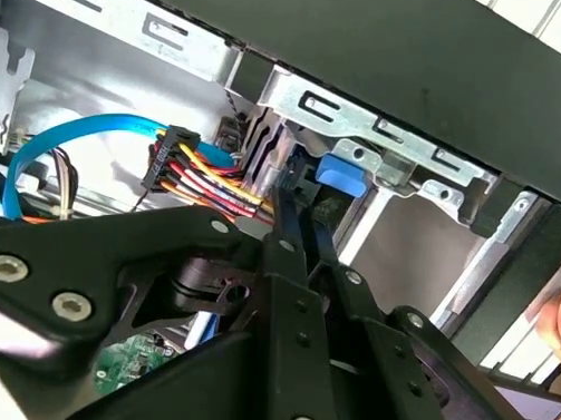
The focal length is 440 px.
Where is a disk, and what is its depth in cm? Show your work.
Pixel: (339, 176)
Edges: (317, 165), (366, 186)
Size in pixels = √((366 - 317)² + (186 - 165)²) = 53 px
Physical size ≈ 1.7 cm
Distance from the camera = focal length · physical size / size in pixels = 440 · 1.7 / 53 = 14.1 cm
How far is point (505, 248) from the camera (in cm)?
15.5
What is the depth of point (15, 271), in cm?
7.0
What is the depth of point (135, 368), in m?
0.358
